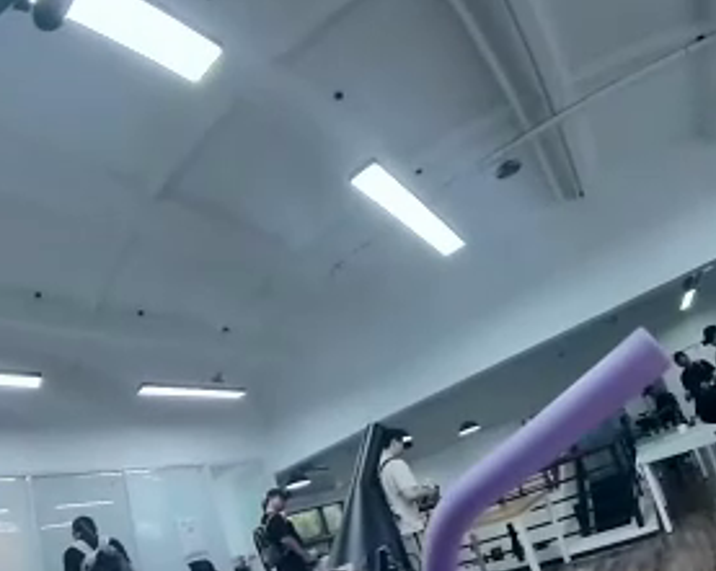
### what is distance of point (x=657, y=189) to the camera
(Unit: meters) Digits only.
3.30

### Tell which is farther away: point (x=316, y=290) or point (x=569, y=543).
point (x=316, y=290)

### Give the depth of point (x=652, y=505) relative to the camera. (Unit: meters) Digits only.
2.80

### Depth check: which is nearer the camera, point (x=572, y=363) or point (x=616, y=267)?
point (x=616, y=267)

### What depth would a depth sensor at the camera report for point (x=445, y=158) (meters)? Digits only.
3.46

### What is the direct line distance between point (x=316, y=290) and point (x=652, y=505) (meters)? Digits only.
4.49

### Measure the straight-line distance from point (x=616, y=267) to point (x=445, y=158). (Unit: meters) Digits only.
1.96

